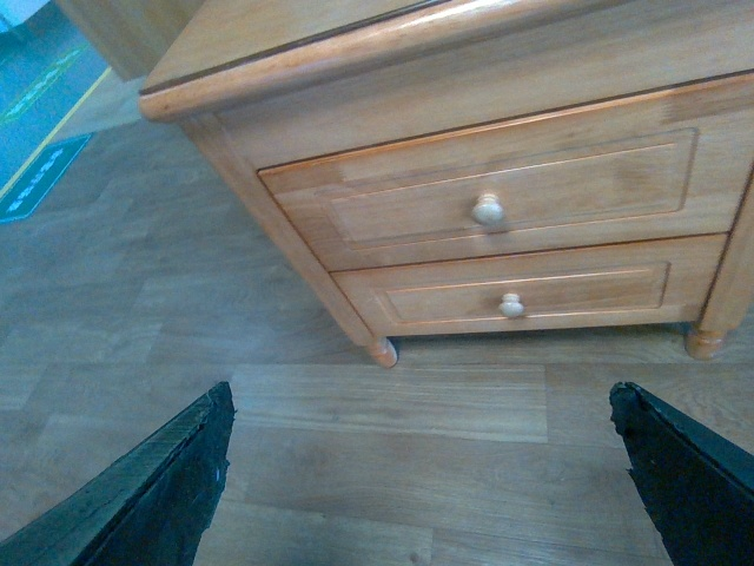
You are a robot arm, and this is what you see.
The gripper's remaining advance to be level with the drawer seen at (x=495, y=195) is 30 cm.
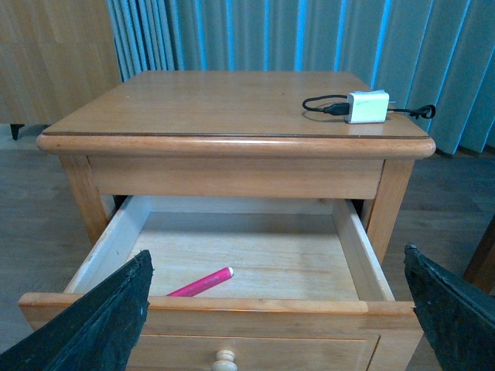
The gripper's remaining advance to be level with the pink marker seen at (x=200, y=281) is 22 cm.
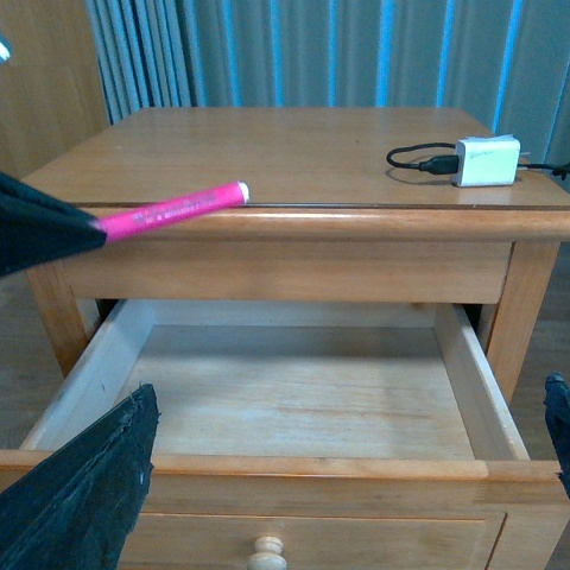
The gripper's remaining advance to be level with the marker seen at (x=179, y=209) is 18 cm.
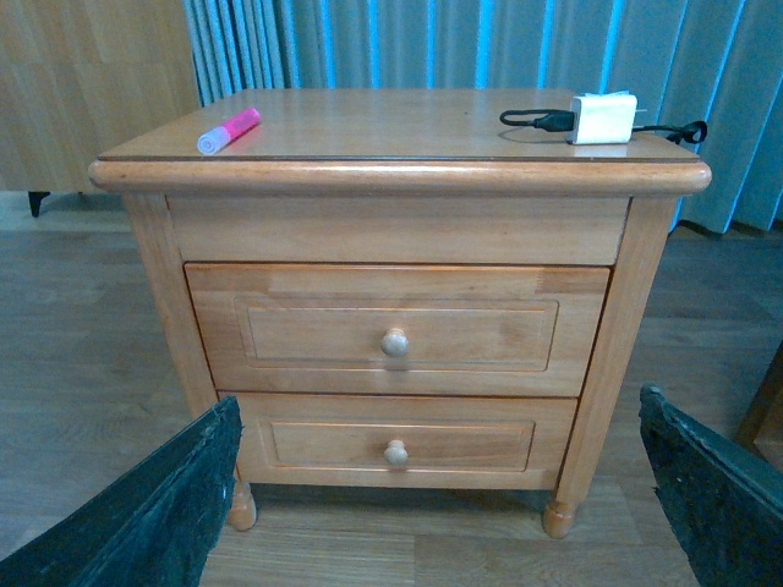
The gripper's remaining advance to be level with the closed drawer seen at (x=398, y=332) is 30 cm.
